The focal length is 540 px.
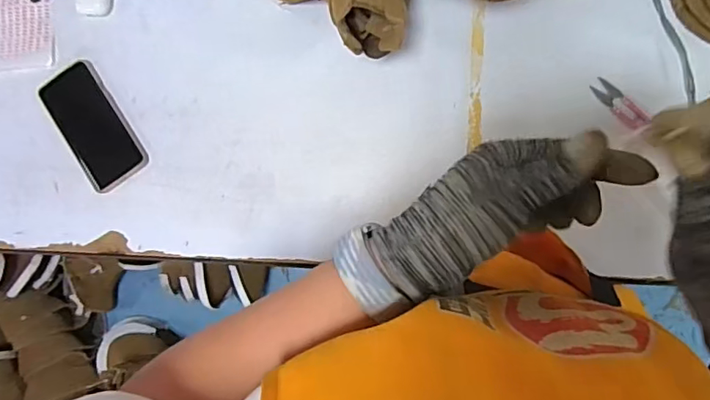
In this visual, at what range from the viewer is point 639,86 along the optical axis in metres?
0.616

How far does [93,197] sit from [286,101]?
28.0 cm

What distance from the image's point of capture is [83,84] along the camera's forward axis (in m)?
0.722

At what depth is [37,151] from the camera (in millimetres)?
730

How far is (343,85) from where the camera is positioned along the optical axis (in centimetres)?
67.0

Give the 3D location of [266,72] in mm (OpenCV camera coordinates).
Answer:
(-109, -159, 682)

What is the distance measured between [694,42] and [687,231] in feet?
1.516

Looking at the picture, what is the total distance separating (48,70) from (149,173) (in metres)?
0.204

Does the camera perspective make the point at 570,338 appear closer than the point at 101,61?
Yes

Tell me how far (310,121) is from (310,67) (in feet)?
0.223

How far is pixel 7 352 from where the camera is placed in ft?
4.847

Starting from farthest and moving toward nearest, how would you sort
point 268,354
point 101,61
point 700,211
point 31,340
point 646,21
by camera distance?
point 31,340 > point 101,61 > point 646,21 > point 268,354 > point 700,211

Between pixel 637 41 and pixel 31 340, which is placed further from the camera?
pixel 31 340

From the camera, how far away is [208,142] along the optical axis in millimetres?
686

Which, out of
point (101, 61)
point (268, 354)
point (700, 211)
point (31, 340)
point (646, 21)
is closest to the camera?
point (700, 211)

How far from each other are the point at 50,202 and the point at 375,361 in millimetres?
618

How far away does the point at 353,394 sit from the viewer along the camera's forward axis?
246 millimetres

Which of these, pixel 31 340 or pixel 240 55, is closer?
pixel 240 55

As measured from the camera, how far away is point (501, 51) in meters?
0.647

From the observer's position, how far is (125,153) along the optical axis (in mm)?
705

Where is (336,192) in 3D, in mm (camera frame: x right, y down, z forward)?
(-22, -8, 669)

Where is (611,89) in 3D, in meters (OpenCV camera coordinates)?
(0.301, -0.129, 0.622)
